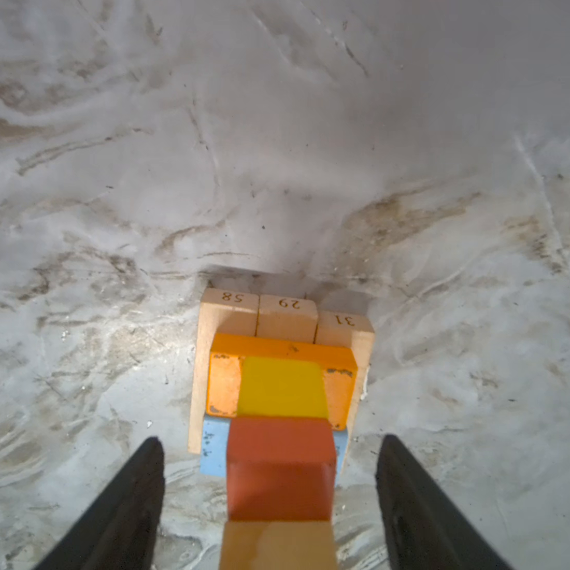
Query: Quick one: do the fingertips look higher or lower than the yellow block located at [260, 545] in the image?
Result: The fingertips are higher in the image.
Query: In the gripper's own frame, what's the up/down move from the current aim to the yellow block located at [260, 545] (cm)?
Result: Target offset 1.6 cm down.
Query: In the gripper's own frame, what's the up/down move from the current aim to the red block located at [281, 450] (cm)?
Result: Target offset 0.2 cm up.
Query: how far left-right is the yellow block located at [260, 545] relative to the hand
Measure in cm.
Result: Roughly 0.2 cm to the left.
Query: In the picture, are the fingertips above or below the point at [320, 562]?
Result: The fingertips appear above the point at [320, 562] in the picture.
